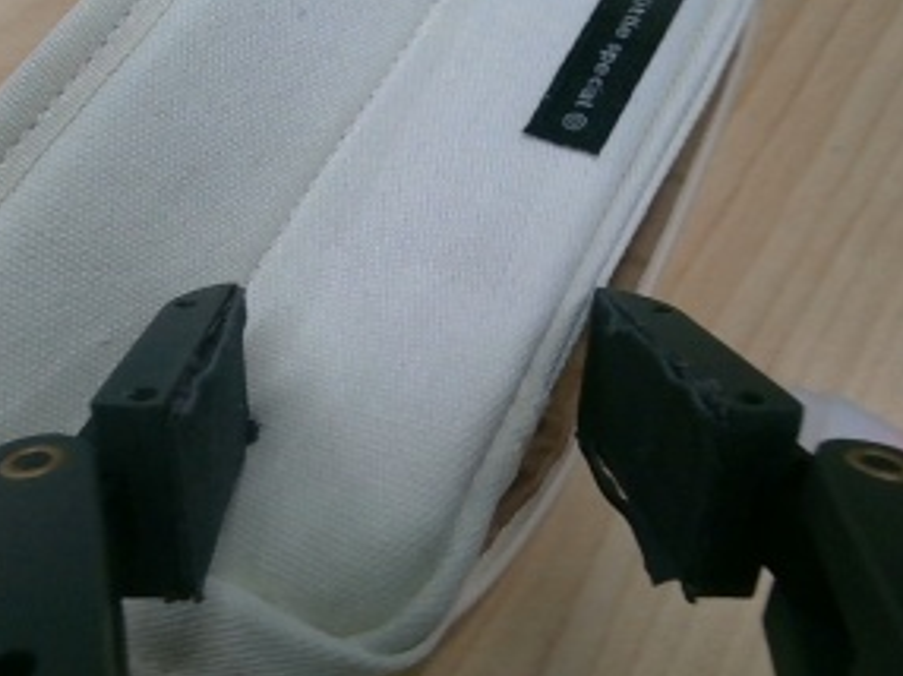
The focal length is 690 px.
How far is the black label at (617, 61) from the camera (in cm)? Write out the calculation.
True span ≈ 1.4 cm
Edges: (580, 40), (640, 74)
Span in pixels = √((640 - 580)² + (74 - 40)²) = 69 px
Depth = focal length × true span / span in pixels = 690 × 1.4 / 69 = 14.0 cm
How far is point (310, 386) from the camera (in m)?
0.107
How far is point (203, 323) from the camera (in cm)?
9.0
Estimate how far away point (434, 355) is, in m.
0.107
